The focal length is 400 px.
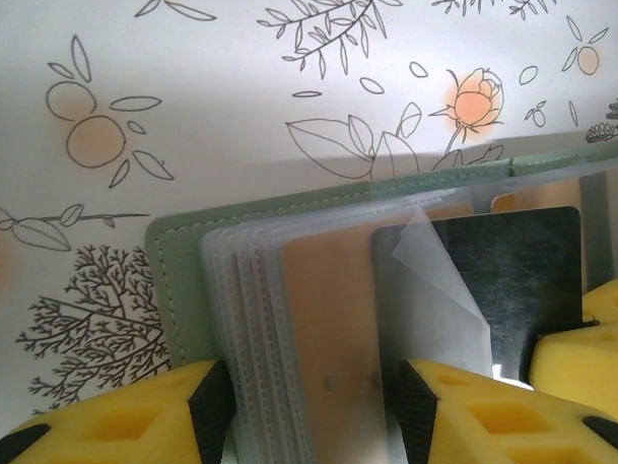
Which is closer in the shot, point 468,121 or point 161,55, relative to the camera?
point 161,55

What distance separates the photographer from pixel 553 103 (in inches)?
5.03

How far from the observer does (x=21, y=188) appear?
0.283 feet

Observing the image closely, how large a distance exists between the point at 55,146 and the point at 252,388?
7.0 centimetres

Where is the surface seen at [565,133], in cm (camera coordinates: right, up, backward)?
(8.5, 3.2, -13.0)

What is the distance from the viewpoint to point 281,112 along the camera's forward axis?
0.102m

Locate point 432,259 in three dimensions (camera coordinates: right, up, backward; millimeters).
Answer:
(29, -6, -92)

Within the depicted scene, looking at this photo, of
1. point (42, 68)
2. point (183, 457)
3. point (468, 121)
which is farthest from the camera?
point (468, 121)

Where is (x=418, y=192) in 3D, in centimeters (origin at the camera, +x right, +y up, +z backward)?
(3.1, 1.1, -11.3)

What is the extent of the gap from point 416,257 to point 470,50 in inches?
2.76

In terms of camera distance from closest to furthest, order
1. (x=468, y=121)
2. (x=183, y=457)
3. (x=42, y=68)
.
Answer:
(x=183, y=457) → (x=42, y=68) → (x=468, y=121)

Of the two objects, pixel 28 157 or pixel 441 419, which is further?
pixel 28 157

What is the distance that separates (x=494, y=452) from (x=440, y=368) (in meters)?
0.029

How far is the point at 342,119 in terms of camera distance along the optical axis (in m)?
0.107

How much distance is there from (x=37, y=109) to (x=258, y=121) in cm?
4.9

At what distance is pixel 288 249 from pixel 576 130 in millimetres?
112

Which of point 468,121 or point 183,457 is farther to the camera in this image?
point 468,121

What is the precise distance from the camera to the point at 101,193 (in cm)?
9.1

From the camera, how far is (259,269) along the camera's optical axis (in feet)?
0.272

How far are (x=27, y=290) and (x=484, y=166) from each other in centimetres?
12.6

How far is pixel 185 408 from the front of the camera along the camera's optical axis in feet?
0.220

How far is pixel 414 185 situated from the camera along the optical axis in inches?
4.50

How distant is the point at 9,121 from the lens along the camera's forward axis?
85 mm
